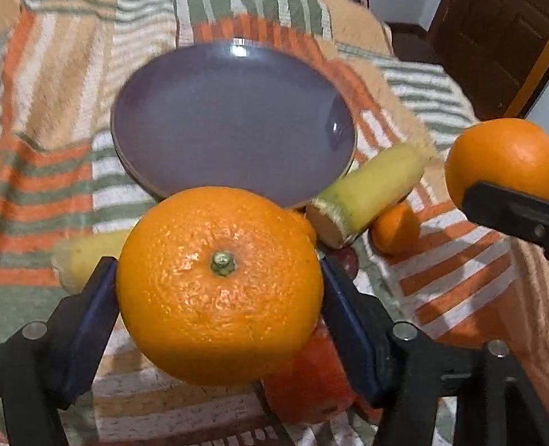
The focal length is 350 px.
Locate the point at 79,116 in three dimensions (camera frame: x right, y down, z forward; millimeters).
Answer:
(-164, -87, 249)

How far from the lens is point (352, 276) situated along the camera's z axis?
202mm

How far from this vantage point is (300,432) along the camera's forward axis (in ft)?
0.49

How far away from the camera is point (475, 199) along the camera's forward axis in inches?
5.10

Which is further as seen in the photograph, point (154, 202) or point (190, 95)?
point (190, 95)

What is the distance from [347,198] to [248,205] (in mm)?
115

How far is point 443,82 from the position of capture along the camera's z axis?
387mm

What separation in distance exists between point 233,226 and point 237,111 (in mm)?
204

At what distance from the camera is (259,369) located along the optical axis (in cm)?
9.2

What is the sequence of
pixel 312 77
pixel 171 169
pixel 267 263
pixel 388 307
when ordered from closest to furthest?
pixel 267 263, pixel 388 307, pixel 171 169, pixel 312 77

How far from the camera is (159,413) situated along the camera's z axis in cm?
14.6

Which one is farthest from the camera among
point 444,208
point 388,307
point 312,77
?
point 312,77

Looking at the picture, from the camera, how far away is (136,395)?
15.0cm

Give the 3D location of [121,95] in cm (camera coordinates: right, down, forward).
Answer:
(-12.0, -9.9, 24.0)

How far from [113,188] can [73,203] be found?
30 millimetres

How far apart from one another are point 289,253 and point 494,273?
0.21 metres

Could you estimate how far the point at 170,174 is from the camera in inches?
8.65

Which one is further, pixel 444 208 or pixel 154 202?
pixel 444 208

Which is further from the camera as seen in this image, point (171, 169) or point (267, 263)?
point (171, 169)

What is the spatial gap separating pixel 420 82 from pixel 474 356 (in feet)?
1.21

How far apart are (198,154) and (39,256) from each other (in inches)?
5.23

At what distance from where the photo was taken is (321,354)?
14.6cm

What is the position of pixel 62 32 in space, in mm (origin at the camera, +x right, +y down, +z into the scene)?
(-216, -193, 267)
